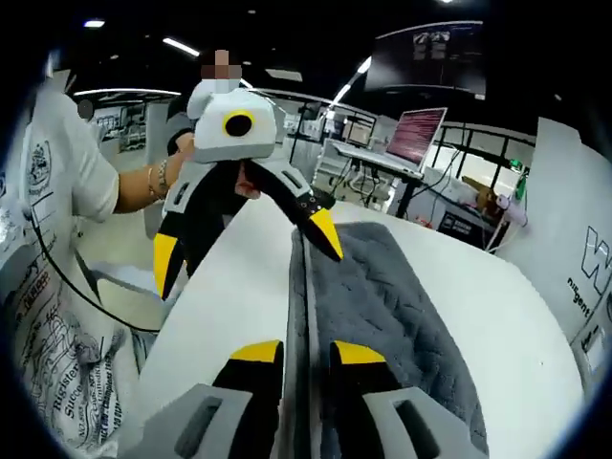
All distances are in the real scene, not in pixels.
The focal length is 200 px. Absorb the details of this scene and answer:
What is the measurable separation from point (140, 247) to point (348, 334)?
6.207 feet

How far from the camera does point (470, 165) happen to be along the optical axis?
2786 mm

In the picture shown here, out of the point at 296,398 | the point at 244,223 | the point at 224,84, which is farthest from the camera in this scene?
the point at 244,223

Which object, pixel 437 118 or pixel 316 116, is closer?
pixel 437 118

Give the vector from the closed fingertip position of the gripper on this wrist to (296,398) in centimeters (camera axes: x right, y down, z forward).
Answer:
(-1.8, 4.8, -2.0)

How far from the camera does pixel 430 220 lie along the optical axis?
1845mm

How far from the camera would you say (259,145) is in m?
0.166

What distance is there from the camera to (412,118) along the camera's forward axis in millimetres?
585

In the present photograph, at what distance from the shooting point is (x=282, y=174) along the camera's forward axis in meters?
0.193

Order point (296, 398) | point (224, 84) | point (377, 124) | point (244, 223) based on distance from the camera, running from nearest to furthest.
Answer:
point (296, 398)
point (224, 84)
point (244, 223)
point (377, 124)

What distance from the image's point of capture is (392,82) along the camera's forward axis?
0.537 meters

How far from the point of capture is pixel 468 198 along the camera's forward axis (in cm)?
174.9

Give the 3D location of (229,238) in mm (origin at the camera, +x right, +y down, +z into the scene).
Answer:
(-101, -10, 250)

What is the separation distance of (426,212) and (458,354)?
2180 mm

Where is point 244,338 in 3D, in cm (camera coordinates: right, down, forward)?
(-5.0, 7.4, 14.3)

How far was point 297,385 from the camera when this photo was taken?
0.116 meters

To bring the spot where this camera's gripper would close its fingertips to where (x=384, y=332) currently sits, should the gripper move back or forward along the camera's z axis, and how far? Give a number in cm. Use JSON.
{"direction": "forward", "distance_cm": 3.6}

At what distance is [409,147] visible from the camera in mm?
568

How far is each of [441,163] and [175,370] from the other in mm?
5332

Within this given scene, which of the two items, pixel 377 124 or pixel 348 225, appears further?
pixel 377 124

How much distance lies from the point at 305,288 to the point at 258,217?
6.62 inches

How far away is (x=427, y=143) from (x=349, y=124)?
6716 mm

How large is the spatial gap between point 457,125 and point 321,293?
5.268m

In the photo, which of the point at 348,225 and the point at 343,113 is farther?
the point at 343,113

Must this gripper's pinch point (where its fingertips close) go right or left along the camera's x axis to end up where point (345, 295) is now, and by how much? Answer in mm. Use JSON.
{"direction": "right", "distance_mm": 28}

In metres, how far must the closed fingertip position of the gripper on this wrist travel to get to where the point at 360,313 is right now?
0.066

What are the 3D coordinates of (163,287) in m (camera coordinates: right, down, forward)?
(-0.106, 0.031, 0.119)
